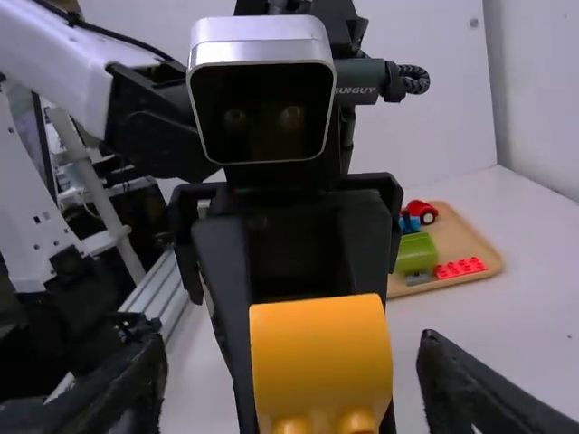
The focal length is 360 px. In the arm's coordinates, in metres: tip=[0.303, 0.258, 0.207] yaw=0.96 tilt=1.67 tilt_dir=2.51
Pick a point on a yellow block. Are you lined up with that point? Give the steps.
Yellow block: at (320, 350)
Going straight down, the gripper lands: below the picture
Gap right in the picture ~ 0.009 m
Gap up in the picture ~ -0.013 m, after correcting for the viewing angle (in raw pixels, the point is above the landing spot)
Picture right, in the arm's axes = (cos(yaw), sin(yaw)) = (cos(0.96), sin(0.96)) = (0.574, 0.819)
Picture up, in the arm's axes = (-sin(yaw), cos(yaw)) = (-0.819, 0.574)
Move = gap right * picture right + gap up * picture up = 0.009 * (0.574, 0.819) + (-0.013) * (-0.819, 0.574) = (0.016, 0.000) m
Goal = tip + move = (0.303, 0.258) + (0.016, 0.000) = (0.319, 0.258) m
Distance to move = sqrt(0.016**2 + 0.000**2) = 0.016 m
Lined up (within 0.02 m)? 0.016 < 0.02, so yes
